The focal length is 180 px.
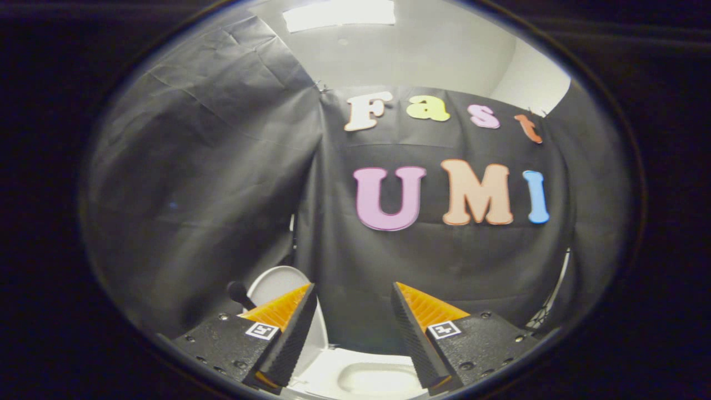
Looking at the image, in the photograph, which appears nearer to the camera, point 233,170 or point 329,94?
point 233,170

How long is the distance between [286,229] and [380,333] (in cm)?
62.5

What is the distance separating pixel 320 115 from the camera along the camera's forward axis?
1043mm

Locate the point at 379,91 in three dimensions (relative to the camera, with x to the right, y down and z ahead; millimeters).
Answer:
(134, -901, 1014)

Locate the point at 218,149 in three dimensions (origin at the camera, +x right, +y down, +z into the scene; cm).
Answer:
(-48.9, -21.3, 43.7)

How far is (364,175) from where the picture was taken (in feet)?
2.55

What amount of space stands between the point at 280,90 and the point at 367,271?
3.780 feet

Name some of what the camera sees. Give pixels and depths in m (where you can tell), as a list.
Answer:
- bright rectangular ceiling light (338, 14)
- black cloth booth wall (344, 267): 0.651 m
- white ceramic toilet (366, 378)
- stem (239, 293)
- white rounded toilet lid (278, 285)

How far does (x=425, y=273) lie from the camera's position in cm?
57.3

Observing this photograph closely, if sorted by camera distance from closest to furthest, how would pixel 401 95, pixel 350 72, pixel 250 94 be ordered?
1. pixel 250 94
2. pixel 401 95
3. pixel 350 72

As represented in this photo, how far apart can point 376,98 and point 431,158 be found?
0.67 metres

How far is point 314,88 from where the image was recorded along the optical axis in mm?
1091

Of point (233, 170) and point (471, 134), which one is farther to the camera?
point (471, 134)

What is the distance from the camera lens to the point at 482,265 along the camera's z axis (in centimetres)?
52.1

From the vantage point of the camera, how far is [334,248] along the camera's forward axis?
68.9 centimetres

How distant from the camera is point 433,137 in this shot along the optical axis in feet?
2.50

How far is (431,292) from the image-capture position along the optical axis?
0.54m

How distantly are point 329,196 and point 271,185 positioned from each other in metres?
0.26
